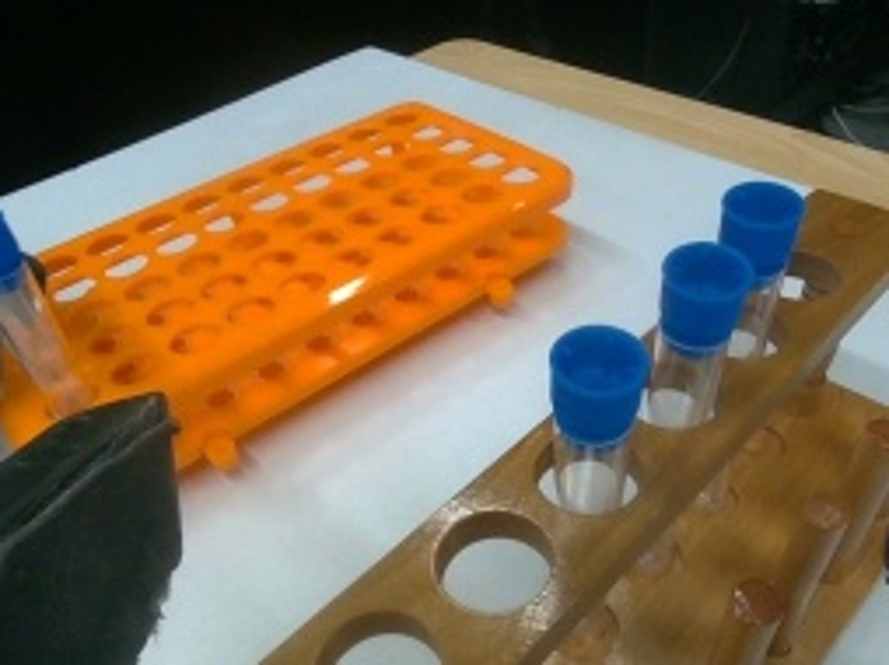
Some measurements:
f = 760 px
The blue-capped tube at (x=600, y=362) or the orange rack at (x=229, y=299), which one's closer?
the blue-capped tube

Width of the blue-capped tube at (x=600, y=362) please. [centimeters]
1.3 centimeters

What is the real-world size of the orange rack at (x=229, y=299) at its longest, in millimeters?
209 millimeters

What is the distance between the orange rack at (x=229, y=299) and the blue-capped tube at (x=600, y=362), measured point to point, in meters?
0.191 meters

